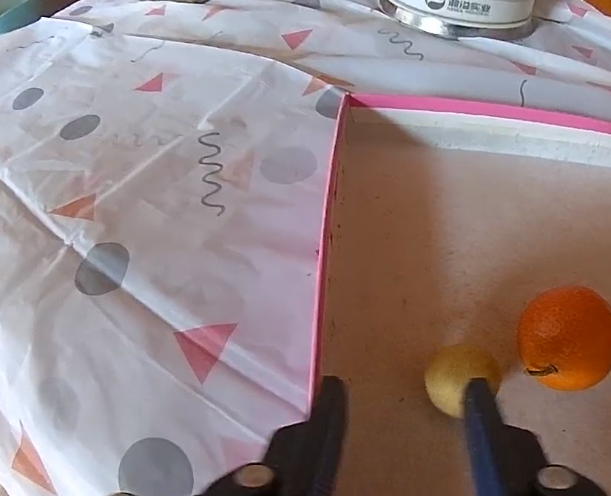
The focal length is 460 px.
Compute the norm of the vector from the point at <53, 92> to the point at <75, 405>. Measure in centimeters. Reply in plain English.
=> About 28.0 centimetres, straight-line.
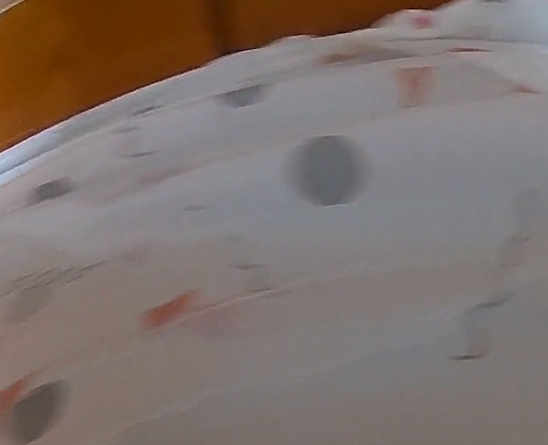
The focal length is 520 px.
Compute the norm of the vector from the point at <318, 319> to the point at <302, 334>. Measure in centimeters. Reply in plain English.
=> About 0.8 centimetres, straight-line.
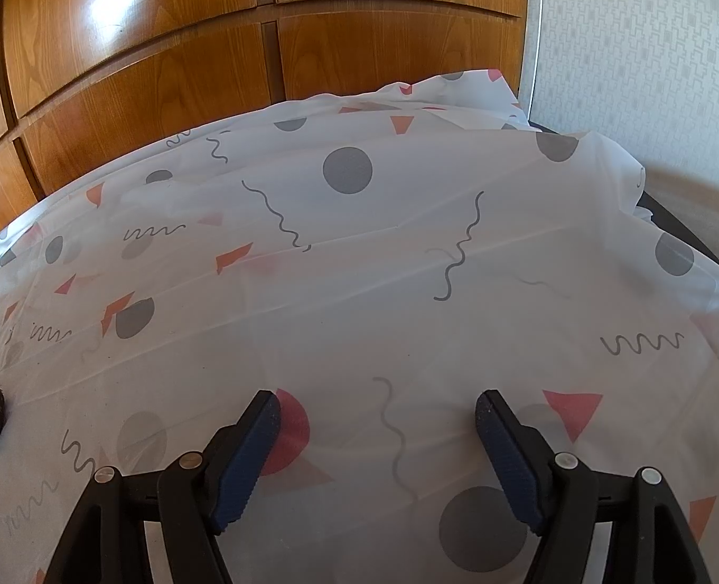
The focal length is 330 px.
Compute the norm of the vector from the point at <605, 340> to the point at <264, 74>. Measure in centimeters. Reply in plain English.
=> About 42.6 centimetres, straight-line.
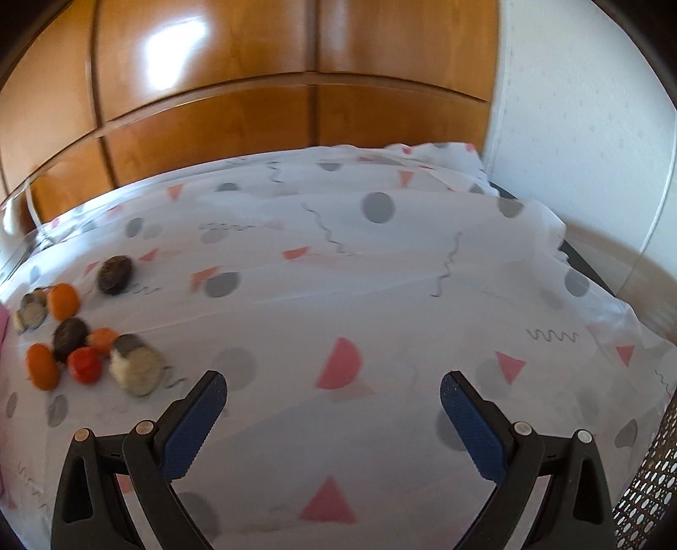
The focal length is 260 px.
Compute the norm of the vector from the point at <395, 252> to the point at <383, 147>. Measure in centimeters. Reply in plain English.
=> About 31.0 centimetres, straight-line.
